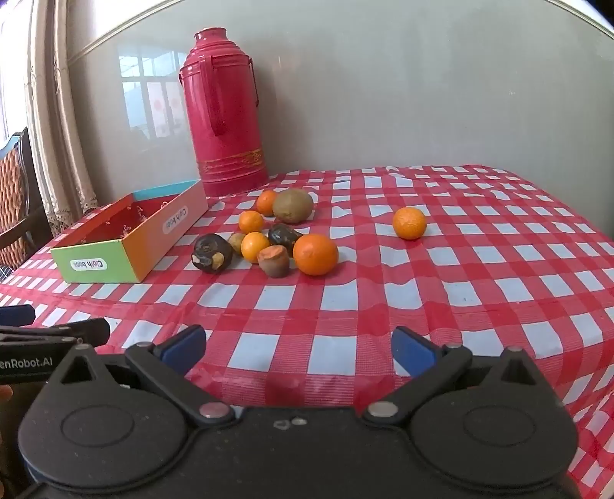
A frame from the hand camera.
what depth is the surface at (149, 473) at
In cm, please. 3.4 centimetres
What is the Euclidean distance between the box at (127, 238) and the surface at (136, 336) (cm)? 11.5 centimetres
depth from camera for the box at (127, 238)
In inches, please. 10.7 inches
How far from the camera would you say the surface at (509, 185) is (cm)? 42.6 centimetres
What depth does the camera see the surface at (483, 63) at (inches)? 17.0 inches
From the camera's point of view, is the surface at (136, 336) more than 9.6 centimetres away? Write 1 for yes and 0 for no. 1
